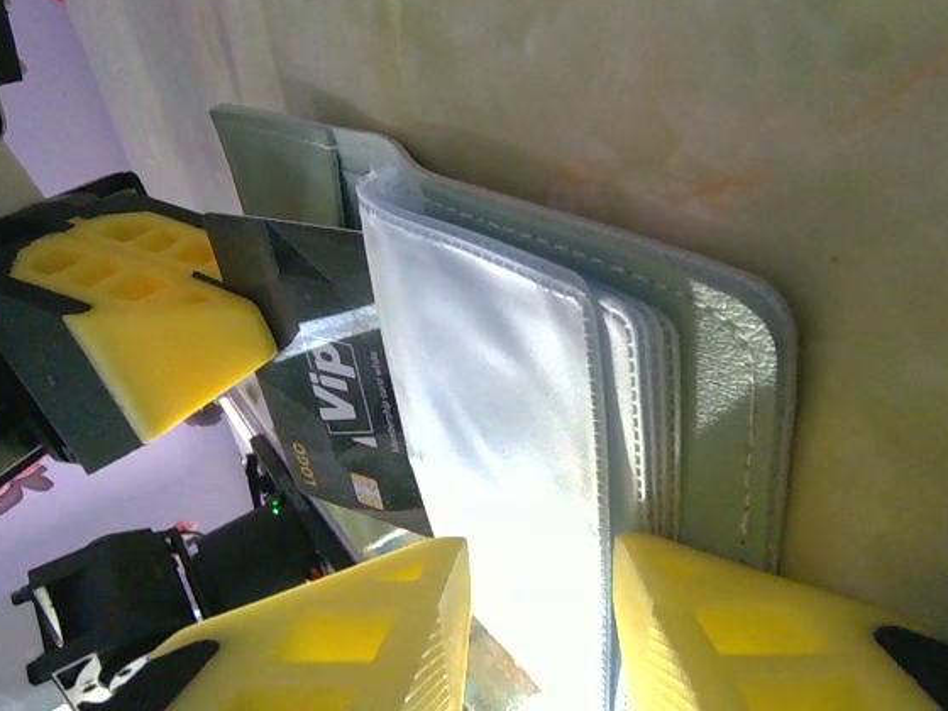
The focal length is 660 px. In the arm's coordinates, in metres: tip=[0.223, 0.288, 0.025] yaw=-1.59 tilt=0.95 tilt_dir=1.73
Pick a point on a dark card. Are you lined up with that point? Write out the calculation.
Dark card: pixel (336, 407)
Spot straight below the gripper: (580, 542)
Error right in the image: about -0.079 m
Error up in the image: about -0.024 m (as if seen from straight overhead; perspective puts the point's pixel above the landing spot)
Image right, in the arm's axes = (cos(yaw), sin(yaw)) = (cos(-1.59), sin(-1.59)) = (-0.019, -1.000)
Image up, in the arm's axes = (-sin(yaw), cos(yaw)) = (1.000, -0.019)
Move = error right * image right + error up * image up = -0.079 * (-0.019, -1.000) + (-0.024) * (1.000, -0.019) = (-0.022, 0.079) m
New position = tip + move = (0.223, 0.288) + (-0.022, 0.079) = (0.201, 0.367) m
Distance to move = sqrt((-0.022)^2 + 0.079^2) = 0.082 m
Lined up (within 0.02 m)? 0.082 >= 0.02, so no
